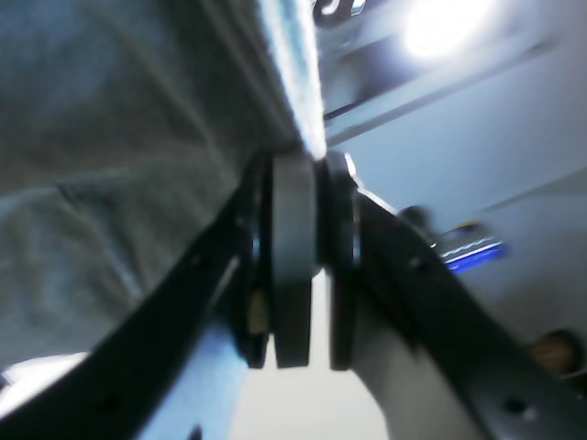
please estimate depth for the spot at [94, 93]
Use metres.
0.145
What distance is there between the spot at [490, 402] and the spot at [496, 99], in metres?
2.804
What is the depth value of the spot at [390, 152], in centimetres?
263.4
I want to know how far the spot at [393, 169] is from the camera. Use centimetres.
265.6
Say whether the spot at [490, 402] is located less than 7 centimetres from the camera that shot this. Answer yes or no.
Yes.
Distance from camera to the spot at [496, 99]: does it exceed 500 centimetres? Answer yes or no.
No.
